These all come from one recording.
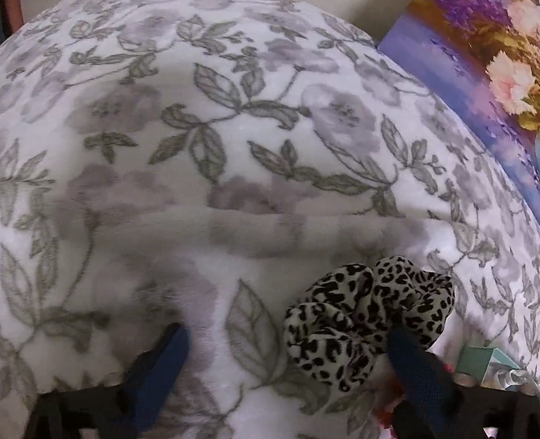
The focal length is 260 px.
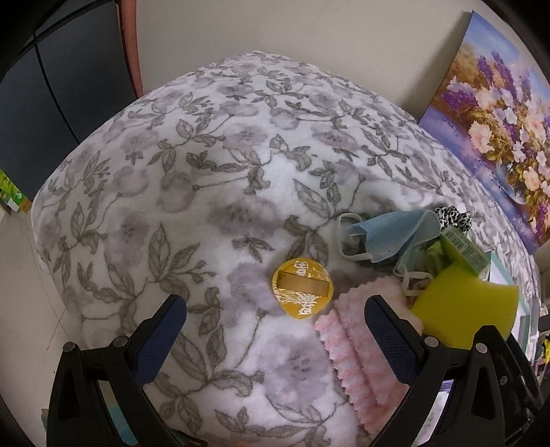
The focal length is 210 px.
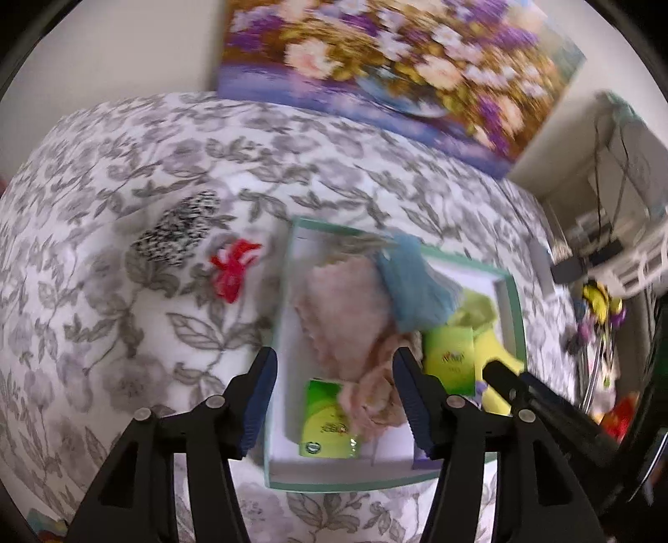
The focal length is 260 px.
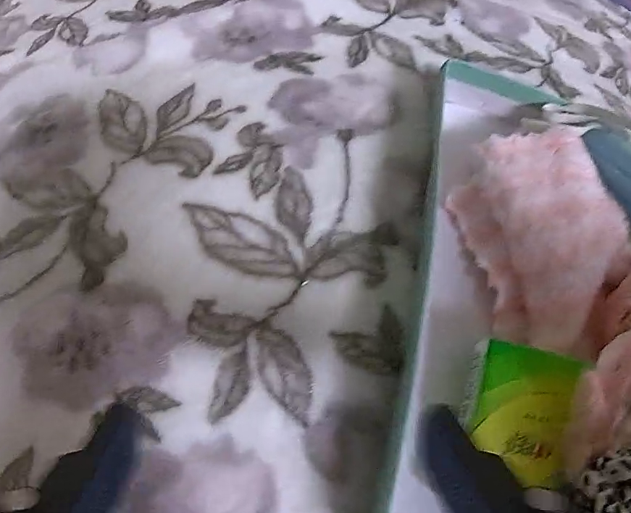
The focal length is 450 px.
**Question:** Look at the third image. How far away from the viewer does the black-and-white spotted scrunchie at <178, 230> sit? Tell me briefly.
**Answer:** About 8.0 inches.

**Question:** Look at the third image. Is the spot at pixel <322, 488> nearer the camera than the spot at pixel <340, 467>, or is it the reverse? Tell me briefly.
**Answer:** the spot at pixel <322, 488>

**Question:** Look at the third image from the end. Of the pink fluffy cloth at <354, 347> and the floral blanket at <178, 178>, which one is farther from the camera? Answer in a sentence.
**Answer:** That would be the floral blanket.

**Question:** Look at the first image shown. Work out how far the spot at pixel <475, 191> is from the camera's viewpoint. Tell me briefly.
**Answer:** About 8.2 inches.

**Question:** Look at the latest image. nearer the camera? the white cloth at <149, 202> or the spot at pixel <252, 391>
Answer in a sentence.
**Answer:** I'd say the spot at pixel <252, 391>.

